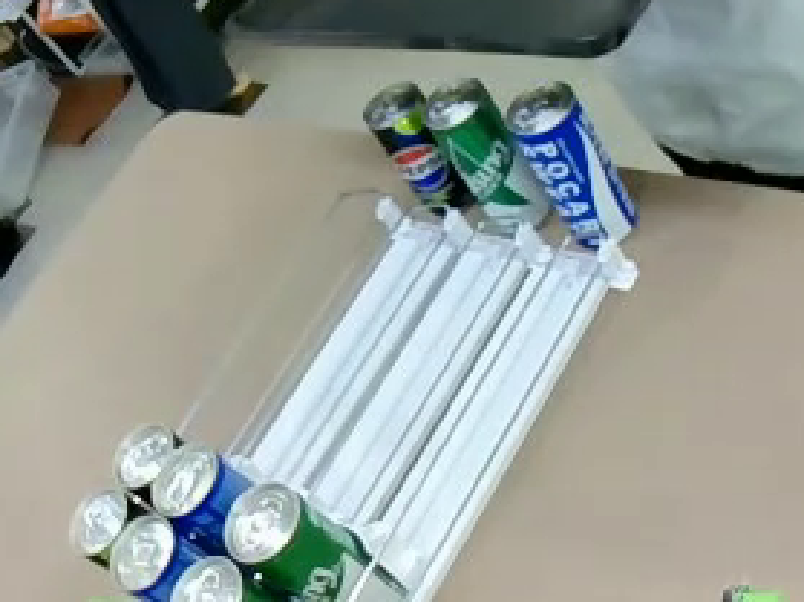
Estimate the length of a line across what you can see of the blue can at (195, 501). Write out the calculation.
Physical size ≈ 5.0 cm
Endpoints: (179, 527), (224, 460)
Size in pixels = √((224 - 179)² + (527 - 460)²) = 81 px
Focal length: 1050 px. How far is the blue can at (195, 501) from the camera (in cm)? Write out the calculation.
Distance = focal length · physical size / size in pixels = 1050 · 5.0 / 81 = 64.8 cm
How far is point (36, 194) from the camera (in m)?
3.210
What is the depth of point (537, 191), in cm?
79.9
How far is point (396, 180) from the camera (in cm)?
93.7
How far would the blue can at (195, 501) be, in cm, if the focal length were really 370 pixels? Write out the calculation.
Distance = focal length · physical size / size in pixels = 370 · 5.0 / 81 = 22.8 cm
